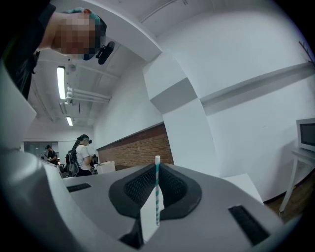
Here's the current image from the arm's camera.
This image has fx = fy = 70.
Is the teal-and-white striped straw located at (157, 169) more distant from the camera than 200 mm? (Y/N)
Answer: N
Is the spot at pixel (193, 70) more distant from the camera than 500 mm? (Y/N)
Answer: Y
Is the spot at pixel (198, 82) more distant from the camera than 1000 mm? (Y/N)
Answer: N
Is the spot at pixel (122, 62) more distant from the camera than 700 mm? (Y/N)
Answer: Y
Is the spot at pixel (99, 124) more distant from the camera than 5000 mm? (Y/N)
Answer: N
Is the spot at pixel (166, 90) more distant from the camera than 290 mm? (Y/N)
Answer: Y
